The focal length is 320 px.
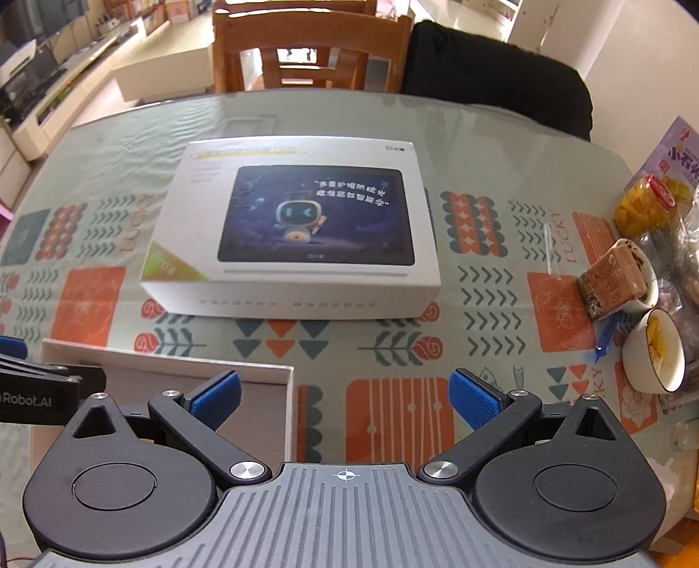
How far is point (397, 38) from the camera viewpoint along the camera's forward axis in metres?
0.474

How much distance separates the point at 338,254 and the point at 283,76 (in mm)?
559

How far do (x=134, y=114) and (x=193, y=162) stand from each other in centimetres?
33.7

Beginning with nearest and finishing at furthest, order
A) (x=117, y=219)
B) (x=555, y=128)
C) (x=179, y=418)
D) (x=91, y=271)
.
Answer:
(x=179, y=418), (x=91, y=271), (x=117, y=219), (x=555, y=128)

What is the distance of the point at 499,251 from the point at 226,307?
306 mm

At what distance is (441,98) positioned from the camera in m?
0.548

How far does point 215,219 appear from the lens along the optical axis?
0.856 feet

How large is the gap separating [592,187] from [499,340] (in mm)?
403

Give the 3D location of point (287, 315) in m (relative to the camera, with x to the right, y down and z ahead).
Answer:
(-0.052, 0.015, 0.292)

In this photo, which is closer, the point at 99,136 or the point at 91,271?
the point at 91,271

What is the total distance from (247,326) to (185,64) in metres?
1.958

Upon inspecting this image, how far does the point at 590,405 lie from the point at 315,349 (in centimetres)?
24.5

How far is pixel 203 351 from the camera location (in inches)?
11.26

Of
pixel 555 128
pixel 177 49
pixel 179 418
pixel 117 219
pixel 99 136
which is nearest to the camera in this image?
pixel 179 418

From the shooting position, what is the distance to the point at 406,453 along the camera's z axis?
10.32 inches

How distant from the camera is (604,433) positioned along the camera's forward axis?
0.063m

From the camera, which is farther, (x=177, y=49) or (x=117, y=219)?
(x=177, y=49)

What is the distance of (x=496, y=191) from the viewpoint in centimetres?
40.1

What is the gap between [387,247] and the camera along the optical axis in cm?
26.1

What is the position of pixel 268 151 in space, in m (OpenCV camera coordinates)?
(-0.077, -0.149, 0.299)

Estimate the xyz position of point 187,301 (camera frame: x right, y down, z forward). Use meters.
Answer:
(-0.139, 0.002, 0.266)

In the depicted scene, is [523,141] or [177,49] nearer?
[523,141]

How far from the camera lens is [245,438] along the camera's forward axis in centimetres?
24.9
